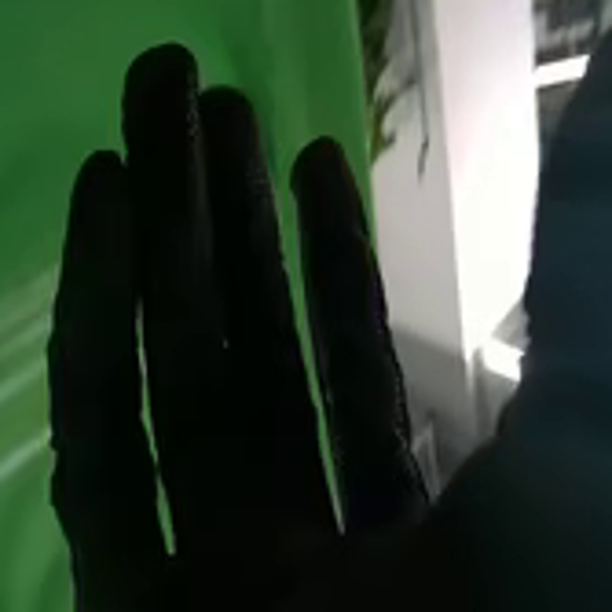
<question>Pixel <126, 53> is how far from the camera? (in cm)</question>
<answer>113.7</answer>
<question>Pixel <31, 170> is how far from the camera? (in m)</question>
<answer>1.042</answer>
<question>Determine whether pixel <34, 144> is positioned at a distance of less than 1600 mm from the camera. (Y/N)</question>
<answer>Y</answer>
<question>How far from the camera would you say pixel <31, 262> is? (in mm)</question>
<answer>1057</answer>
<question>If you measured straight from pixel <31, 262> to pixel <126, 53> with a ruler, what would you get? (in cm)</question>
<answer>41.4</answer>
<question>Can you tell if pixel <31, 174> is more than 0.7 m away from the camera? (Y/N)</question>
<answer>Y</answer>
